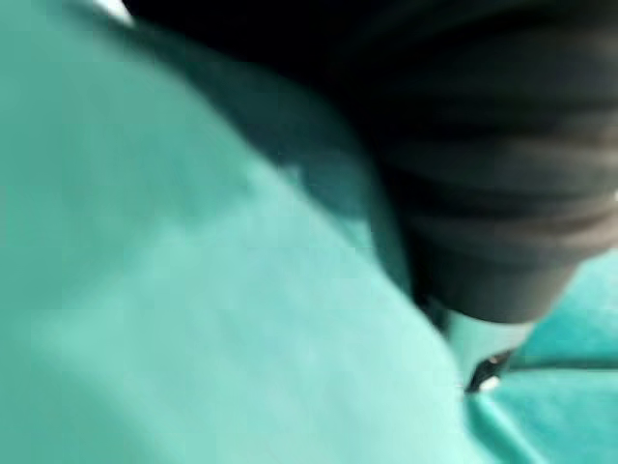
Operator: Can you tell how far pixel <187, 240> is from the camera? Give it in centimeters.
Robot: About 7.8 cm.
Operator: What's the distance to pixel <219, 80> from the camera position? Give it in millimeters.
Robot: About 81 mm.
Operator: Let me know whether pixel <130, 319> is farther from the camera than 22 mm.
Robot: Yes.
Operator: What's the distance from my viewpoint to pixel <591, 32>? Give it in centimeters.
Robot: About 8.4 cm.
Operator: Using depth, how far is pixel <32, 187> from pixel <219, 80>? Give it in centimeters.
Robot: About 5.1 cm.
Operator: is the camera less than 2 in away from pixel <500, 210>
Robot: No.
